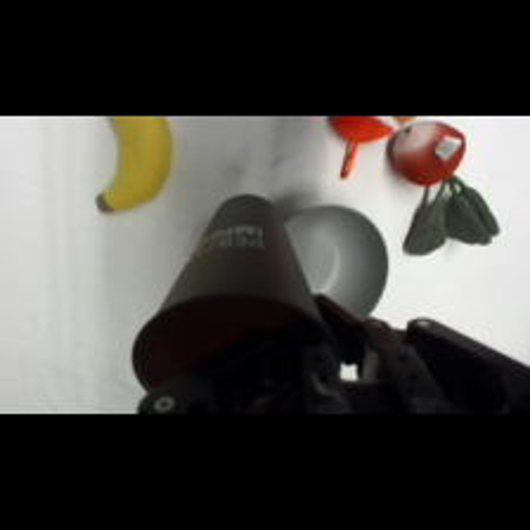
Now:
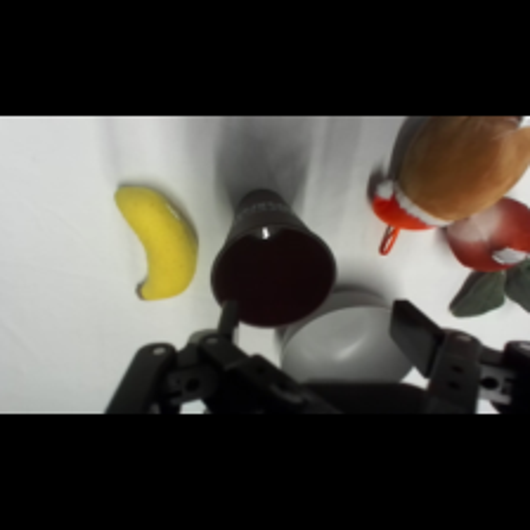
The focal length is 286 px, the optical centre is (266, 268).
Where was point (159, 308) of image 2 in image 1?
[118, 231]
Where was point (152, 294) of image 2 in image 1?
[115, 195]
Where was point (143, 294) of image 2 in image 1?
[103, 200]
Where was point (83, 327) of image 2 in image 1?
[16, 255]
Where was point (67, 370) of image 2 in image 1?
out of view
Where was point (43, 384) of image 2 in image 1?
out of view
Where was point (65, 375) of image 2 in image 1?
out of view
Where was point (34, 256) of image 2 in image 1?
out of view
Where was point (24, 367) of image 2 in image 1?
out of view
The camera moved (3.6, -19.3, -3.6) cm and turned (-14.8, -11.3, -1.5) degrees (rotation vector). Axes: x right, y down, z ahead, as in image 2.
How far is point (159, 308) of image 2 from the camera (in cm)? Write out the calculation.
Match in image 1: (118, 231)
Lens distortion: small
Without the rotation = (118, 231) rotated by (14.8, 11.3, 1.5) degrees = (178, 154)
Shift in y = 154 − 308 = -154 px
Pixels from centre = 154 − 268 = -114 px
Depth = (focal length × move down − pixels from centre × move ahead) ÷ shift = (286 × (-19.3) − (-114) × (-3.6)) ÷ (-154) = (-5519.8 − 410.4) ÷ (-154) = -5930.2 ÷ (-154) = 38.5 cm
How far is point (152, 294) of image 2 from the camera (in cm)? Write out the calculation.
Match in image 1: (115, 195)
Lens distortion: small
Without the rotation = (115, 195) rotated by (14.8, 11.3, 1.5) degrees = (173, 115)
Shift in y = 115 − 294 = -179 px
Pixels from centre = 115 − 268 = -153 px
Depth = (focal length × move down − pixels from centre × move ahead) ÷ shift = (286 × (-19.3) − (-153) × (-3.6)) ÷ (-179) = (-5519.8 − 550.8) ÷ (-179) = -6070.6 ÷ (-179) = 33.9 cm
